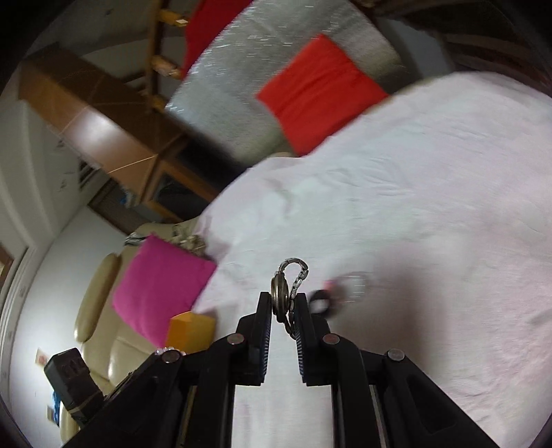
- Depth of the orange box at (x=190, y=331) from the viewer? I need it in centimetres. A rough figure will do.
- 40 cm
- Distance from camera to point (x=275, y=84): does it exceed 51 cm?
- yes
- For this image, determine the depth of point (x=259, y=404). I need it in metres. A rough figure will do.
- 0.24 m
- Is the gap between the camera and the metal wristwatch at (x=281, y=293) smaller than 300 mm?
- yes
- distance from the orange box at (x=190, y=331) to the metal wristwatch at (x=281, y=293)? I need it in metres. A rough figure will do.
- 0.38 m
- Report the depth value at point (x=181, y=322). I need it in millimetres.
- 557 mm
